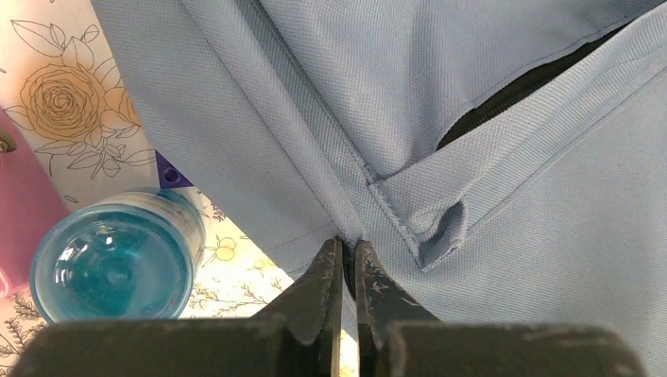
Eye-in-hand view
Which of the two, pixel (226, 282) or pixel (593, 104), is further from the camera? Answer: pixel (226, 282)
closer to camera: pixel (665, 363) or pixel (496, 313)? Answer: pixel (496, 313)
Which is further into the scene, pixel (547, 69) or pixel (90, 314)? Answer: pixel (547, 69)
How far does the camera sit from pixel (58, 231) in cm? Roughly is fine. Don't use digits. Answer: seventeen centimetres
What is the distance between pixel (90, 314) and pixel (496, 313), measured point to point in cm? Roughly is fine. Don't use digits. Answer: nineteen centimetres
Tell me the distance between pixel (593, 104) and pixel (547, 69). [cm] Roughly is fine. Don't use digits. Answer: three centimetres
